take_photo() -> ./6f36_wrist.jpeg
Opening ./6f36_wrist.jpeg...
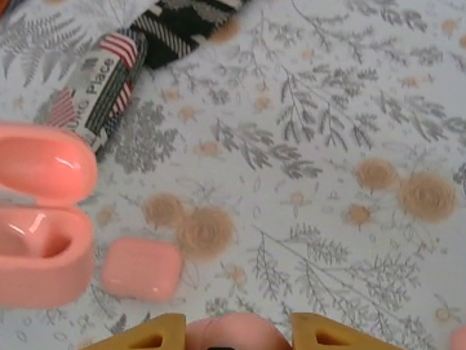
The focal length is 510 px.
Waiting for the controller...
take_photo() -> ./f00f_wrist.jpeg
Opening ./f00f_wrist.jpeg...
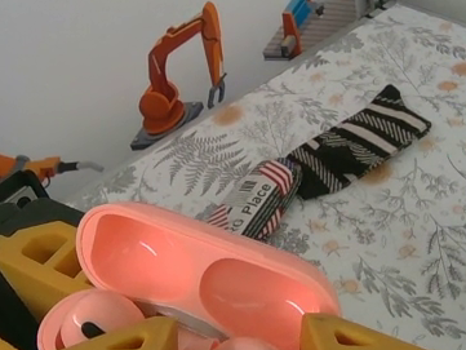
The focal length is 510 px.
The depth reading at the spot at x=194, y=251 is 10.4 cm.
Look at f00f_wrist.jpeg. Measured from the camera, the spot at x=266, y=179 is 52.3 cm away.
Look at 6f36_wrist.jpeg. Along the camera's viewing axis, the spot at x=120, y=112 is 47.0 cm out.
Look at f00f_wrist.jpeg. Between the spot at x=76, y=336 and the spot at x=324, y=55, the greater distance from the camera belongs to the spot at x=324, y=55.
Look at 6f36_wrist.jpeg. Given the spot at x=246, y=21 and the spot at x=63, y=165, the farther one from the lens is the spot at x=246, y=21.
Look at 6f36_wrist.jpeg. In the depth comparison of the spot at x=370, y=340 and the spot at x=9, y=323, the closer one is the spot at x=370, y=340.
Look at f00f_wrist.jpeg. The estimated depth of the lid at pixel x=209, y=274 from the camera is 10.3 cm.
